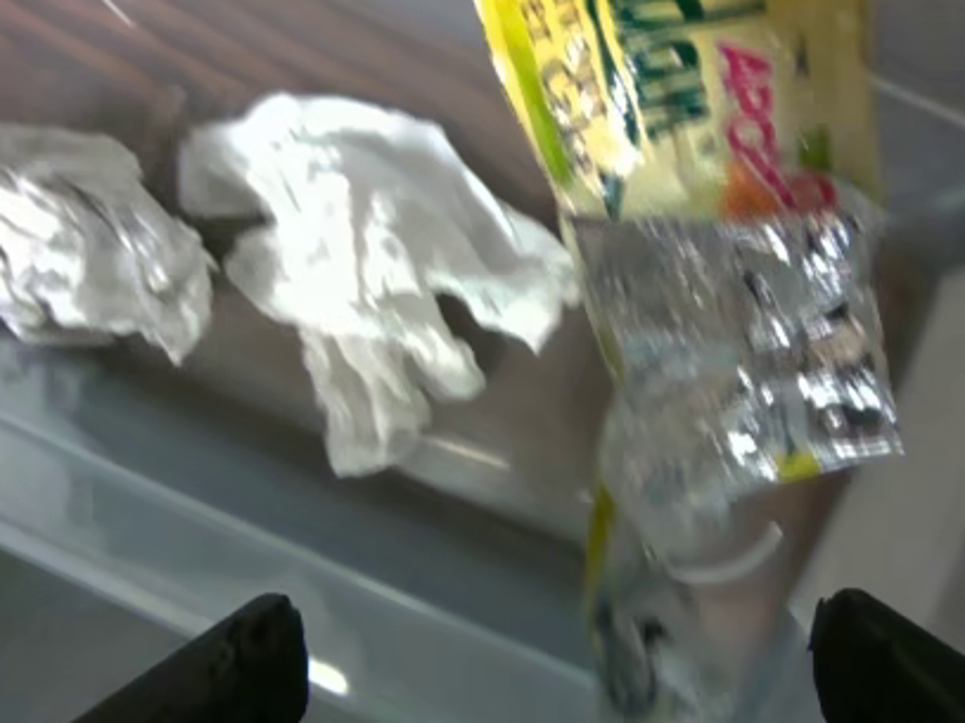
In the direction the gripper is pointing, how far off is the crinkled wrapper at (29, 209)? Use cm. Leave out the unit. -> 7.9
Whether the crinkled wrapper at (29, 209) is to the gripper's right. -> nope
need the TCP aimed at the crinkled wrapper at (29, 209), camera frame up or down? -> up
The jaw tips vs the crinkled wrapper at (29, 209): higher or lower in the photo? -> lower
